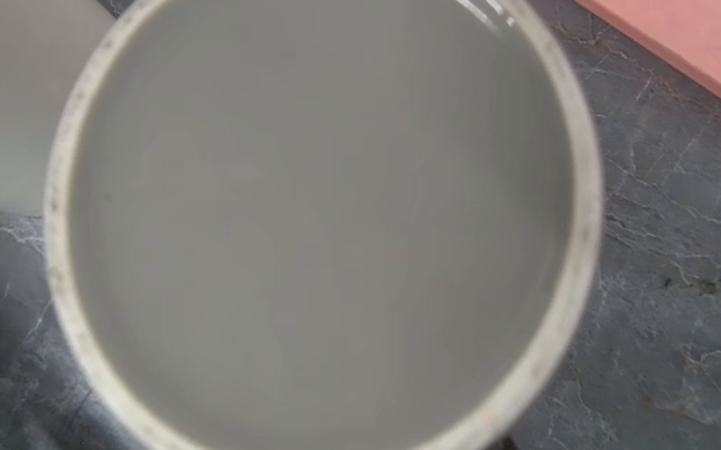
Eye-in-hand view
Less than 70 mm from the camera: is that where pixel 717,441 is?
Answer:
no
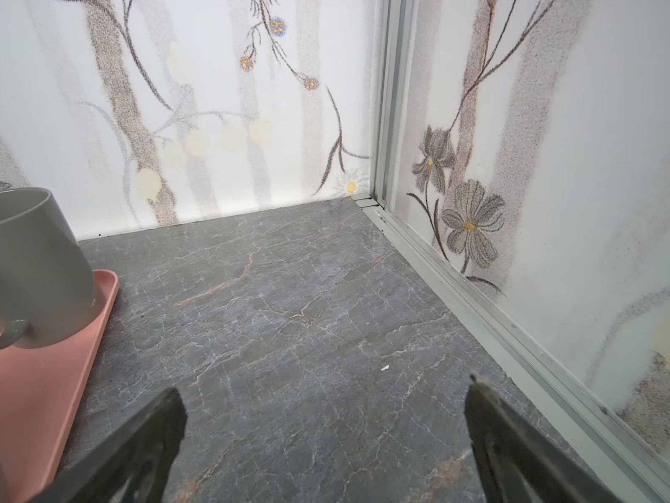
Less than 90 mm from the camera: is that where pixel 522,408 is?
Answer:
no
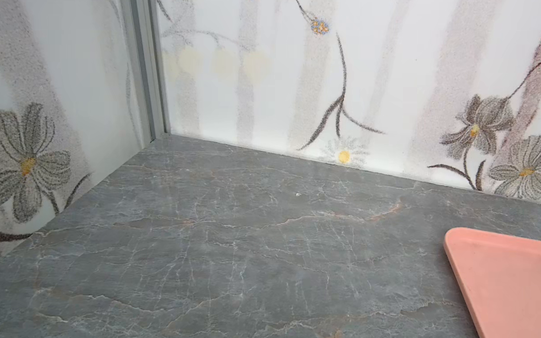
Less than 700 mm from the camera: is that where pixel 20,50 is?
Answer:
yes
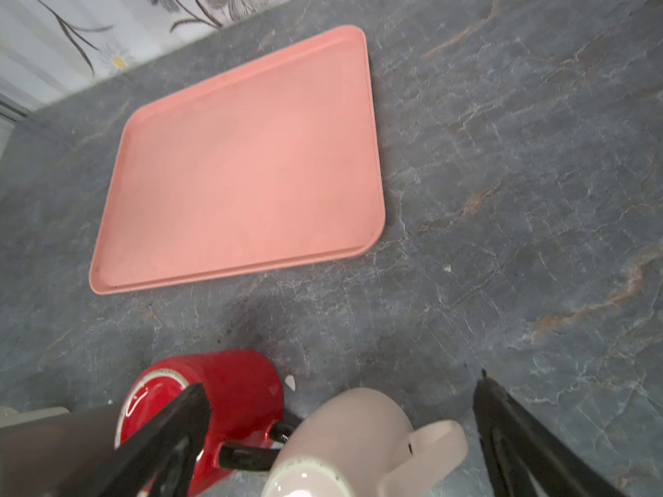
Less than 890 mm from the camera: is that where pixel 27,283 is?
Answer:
yes
